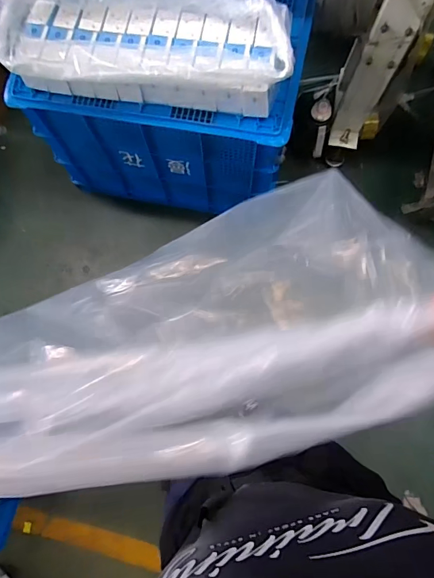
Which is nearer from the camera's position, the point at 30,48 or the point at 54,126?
the point at 30,48

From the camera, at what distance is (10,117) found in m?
1.575

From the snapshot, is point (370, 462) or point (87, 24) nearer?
point (87, 24)

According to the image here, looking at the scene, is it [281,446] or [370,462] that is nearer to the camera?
[281,446]

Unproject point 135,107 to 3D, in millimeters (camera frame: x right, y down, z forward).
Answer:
(-224, -486, 1033)

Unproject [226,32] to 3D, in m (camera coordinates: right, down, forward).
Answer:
(0.018, -0.630, 0.973)

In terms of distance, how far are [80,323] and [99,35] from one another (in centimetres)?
85.7

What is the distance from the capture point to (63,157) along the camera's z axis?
1318 mm

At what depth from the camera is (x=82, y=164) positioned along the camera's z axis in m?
1.358

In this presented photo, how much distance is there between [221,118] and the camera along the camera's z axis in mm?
1014

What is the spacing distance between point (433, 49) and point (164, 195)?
4.060ft

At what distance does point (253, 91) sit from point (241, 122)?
0.284 ft

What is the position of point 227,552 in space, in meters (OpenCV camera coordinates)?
(0.006, 0.179, 0.247)

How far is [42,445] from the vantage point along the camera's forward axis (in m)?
0.325

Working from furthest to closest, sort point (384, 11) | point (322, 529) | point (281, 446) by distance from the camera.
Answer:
1. point (384, 11)
2. point (281, 446)
3. point (322, 529)

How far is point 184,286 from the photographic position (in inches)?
22.85

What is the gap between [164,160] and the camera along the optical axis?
1.219m

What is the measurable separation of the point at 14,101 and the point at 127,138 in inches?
12.51

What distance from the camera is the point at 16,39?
0.913m

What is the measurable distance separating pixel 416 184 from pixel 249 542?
1.509m

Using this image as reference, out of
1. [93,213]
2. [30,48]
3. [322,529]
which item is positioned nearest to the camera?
[322,529]

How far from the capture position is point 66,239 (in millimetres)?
1480

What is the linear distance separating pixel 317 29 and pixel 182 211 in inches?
27.86
